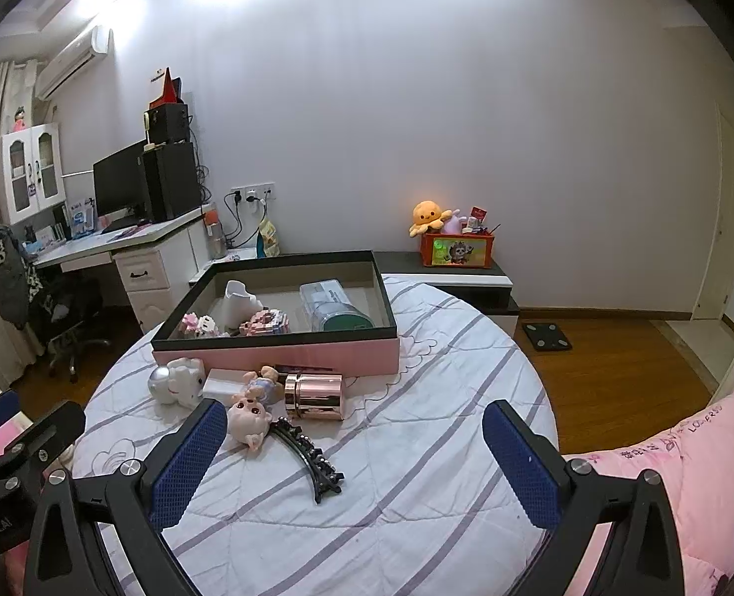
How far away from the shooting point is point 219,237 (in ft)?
4.78

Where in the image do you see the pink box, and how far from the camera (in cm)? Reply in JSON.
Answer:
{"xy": [280, 360], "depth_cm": 30.3}

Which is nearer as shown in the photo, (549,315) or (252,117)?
(252,117)

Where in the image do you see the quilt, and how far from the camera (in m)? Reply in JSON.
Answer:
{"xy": [407, 471], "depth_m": 0.215}

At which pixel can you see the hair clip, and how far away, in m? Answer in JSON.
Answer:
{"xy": [309, 460], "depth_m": 0.218}

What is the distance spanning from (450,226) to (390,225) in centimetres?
32.9

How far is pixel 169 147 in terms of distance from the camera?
1085mm

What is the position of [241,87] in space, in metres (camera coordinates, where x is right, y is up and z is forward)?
(-0.613, 1.081, 1.182)

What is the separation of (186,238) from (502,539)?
152.7 centimetres

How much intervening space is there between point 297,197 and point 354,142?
15.74 inches

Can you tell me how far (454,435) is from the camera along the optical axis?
0.799ft

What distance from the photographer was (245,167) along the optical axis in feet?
4.58

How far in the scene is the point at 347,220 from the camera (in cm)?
152.1

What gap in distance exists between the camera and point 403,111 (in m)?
1.26

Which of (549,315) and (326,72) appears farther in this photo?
(549,315)

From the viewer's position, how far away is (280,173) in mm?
1413

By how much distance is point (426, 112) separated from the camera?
125.6cm

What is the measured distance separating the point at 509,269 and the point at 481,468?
159.2cm

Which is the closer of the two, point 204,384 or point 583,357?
point 204,384

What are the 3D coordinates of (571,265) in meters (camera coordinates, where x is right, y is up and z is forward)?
(1.245, 0.217, 1.556)
